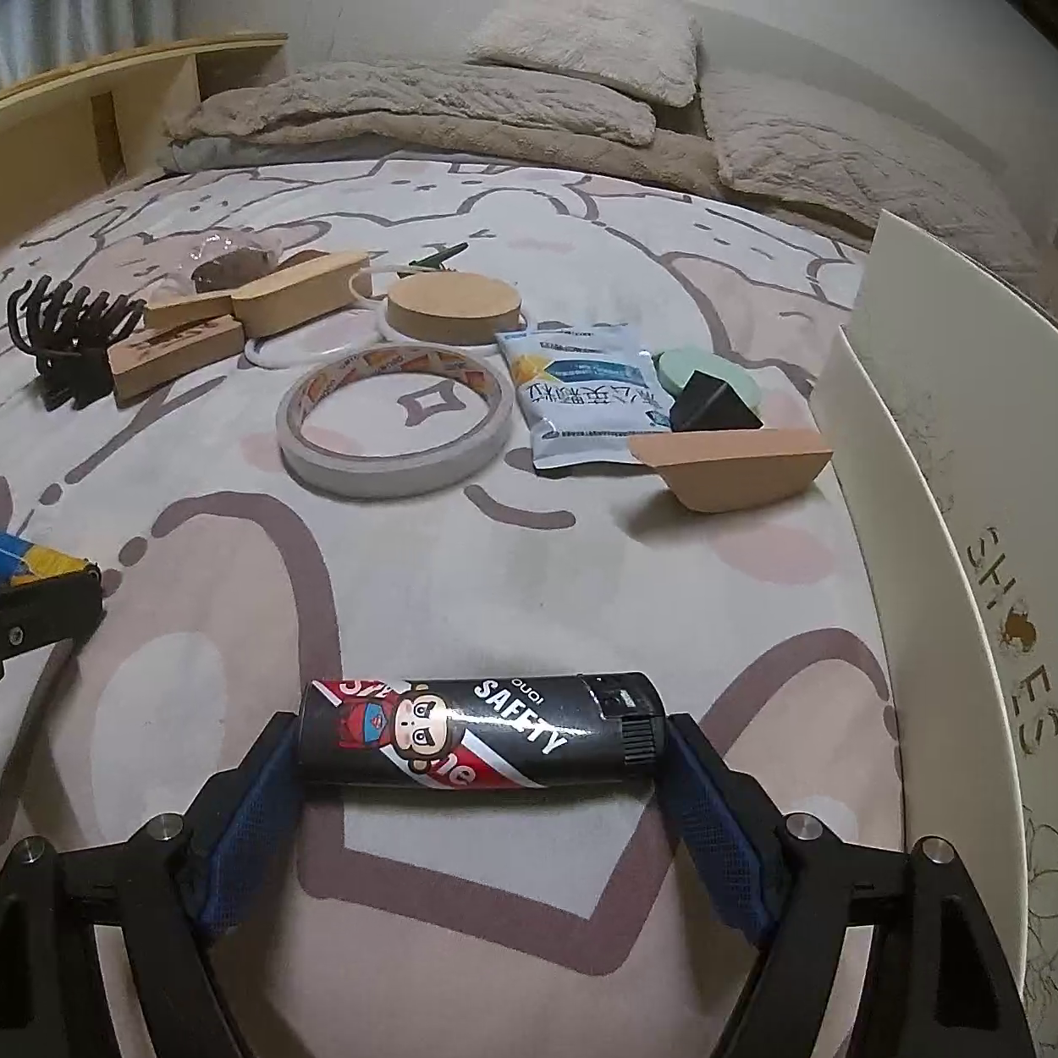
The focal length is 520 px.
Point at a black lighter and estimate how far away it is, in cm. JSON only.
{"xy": [481, 730], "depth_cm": 10.4}
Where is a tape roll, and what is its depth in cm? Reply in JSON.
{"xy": [393, 419], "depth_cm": 18.9}
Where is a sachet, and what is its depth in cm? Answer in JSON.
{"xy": [586, 393], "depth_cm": 18.9}
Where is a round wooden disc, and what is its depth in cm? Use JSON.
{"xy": [455, 308], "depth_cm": 21.6}
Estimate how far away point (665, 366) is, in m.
0.204
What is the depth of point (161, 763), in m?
0.108
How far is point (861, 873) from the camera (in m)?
0.056
